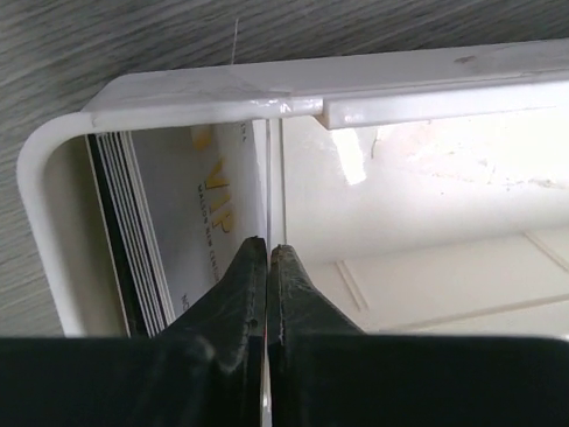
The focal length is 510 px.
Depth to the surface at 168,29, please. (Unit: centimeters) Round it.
16 centimeters
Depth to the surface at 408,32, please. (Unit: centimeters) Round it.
18 centimeters
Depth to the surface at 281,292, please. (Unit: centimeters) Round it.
10 centimeters
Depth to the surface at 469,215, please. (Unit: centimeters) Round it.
21 centimeters
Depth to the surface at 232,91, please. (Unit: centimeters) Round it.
13 centimeters
